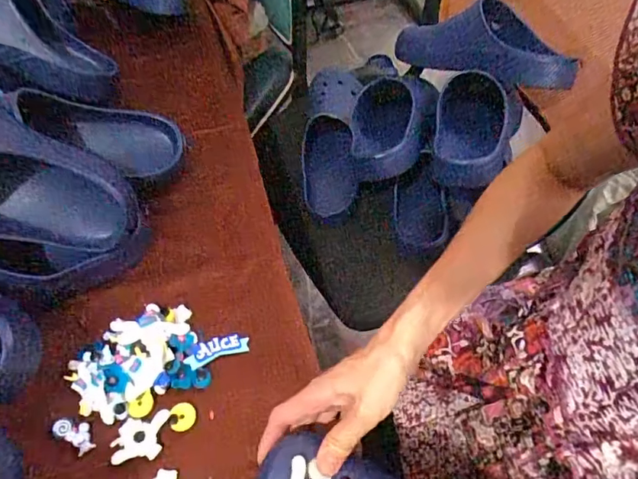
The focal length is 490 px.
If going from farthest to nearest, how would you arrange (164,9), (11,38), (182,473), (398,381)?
(164,9), (11,38), (182,473), (398,381)

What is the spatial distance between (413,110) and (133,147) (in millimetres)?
411

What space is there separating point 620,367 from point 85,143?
53.8cm

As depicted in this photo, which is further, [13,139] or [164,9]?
[164,9]

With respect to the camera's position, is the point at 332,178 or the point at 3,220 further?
the point at 332,178

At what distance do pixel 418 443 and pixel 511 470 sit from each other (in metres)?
0.12

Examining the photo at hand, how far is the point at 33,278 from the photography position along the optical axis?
1.591 ft

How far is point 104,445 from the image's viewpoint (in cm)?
44.7

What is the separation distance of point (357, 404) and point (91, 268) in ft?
1.05

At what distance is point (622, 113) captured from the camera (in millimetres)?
322

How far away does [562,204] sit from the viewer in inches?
15.91

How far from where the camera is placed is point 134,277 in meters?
0.53

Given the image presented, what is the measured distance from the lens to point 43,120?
509 mm

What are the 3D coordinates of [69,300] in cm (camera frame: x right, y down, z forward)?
(-25.9, 6.4, 50.4)

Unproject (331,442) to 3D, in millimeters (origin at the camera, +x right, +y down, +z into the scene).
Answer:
(9, 153, 366)

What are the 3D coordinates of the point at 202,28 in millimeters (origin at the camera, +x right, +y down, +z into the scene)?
(-213, -387, 891)

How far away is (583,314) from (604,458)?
0.08m

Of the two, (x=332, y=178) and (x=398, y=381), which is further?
(x=332, y=178)

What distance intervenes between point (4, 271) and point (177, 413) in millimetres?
216

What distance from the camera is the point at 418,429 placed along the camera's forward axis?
20.78 inches

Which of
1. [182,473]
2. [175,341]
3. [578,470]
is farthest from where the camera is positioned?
[175,341]

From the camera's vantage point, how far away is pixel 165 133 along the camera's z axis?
1.967ft

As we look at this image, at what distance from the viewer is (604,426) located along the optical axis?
28.6cm
